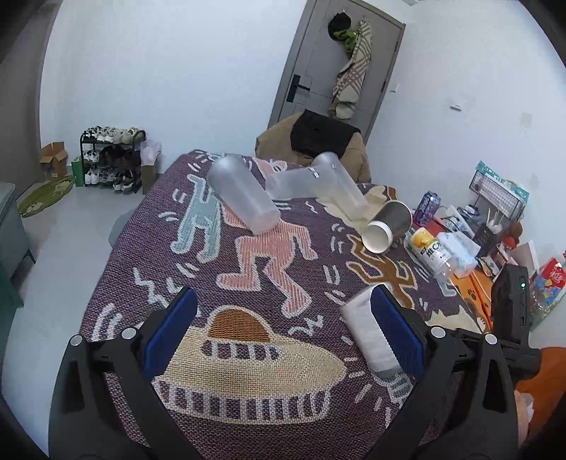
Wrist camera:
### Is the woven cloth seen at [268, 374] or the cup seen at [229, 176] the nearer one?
The woven cloth.

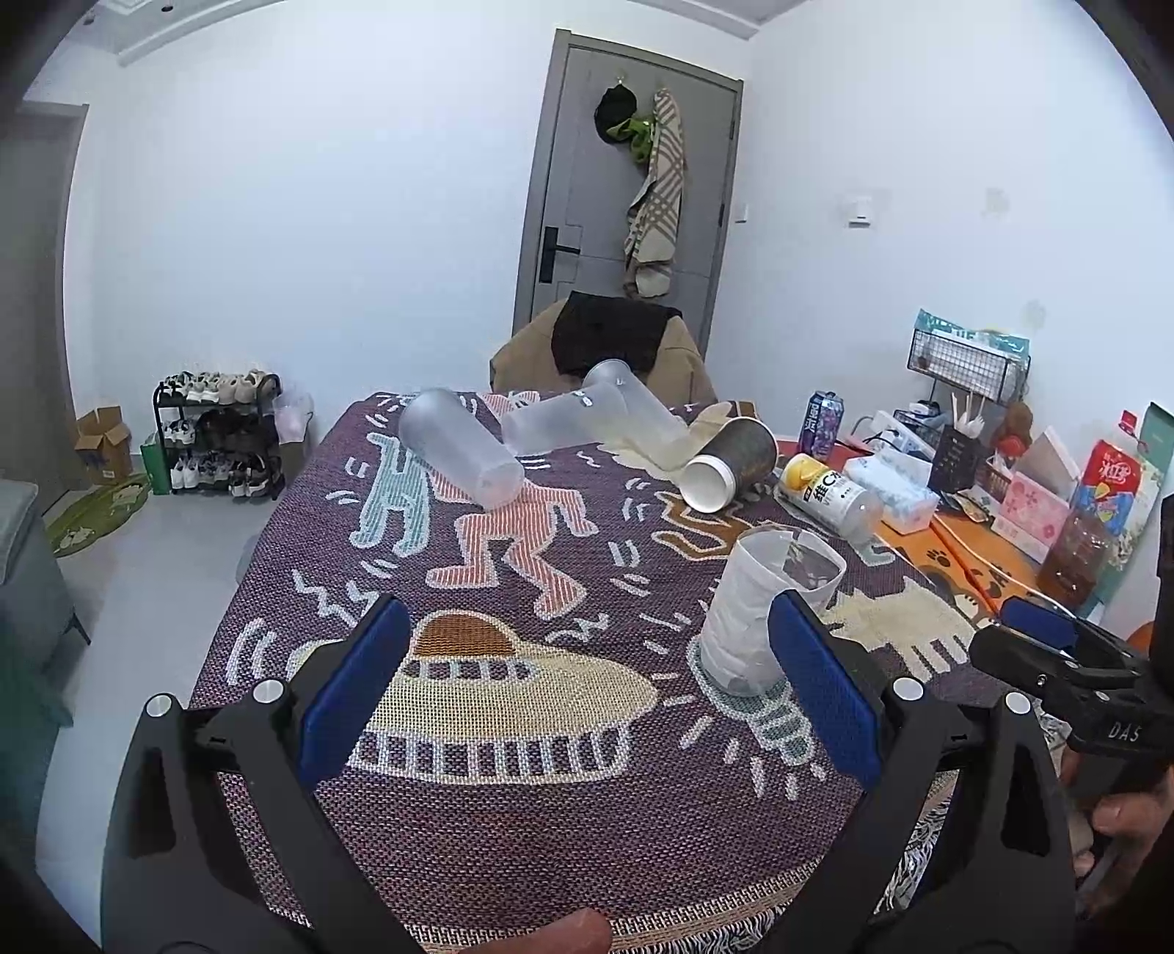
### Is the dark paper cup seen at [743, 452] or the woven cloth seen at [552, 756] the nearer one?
The woven cloth.

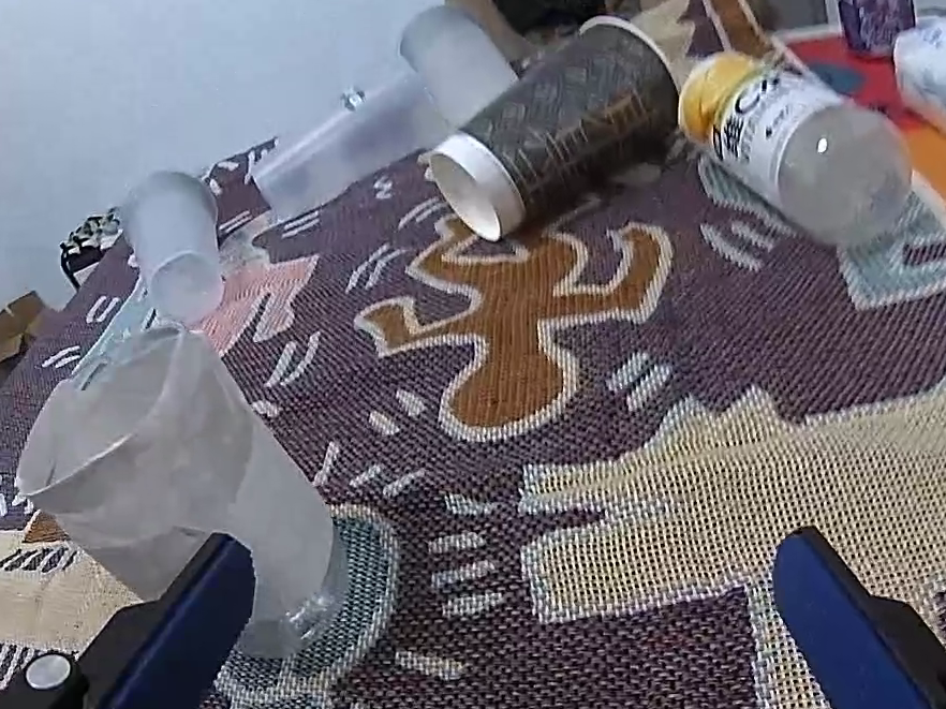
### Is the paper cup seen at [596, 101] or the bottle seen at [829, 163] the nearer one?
The bottle.

